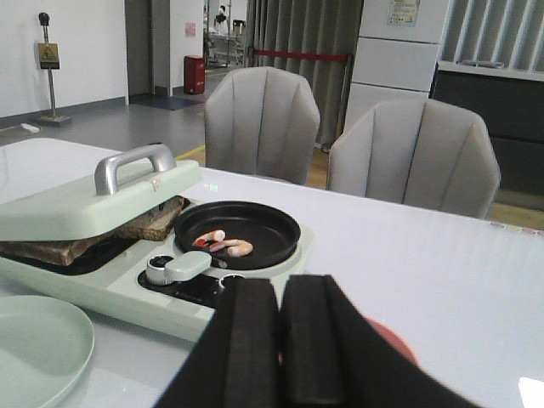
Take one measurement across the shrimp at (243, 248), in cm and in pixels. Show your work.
True span: about 3.3 cm
Edge pixels: (227, 248), (252, 248)
Span in the image = 252 - 227 = 25 px
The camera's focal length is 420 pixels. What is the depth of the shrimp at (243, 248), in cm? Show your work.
Distance from the camera = focal length * true span / span in the image = 420 * 3.3 / 25 = 55.4 cm
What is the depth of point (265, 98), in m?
1.824
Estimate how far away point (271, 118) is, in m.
1.822
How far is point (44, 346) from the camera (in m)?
0.424
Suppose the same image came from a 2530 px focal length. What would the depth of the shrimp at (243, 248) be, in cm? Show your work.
Distance from the camera = focal length * true span / span in the image = 2530 * 3.3 / 25 = 334.0 cm
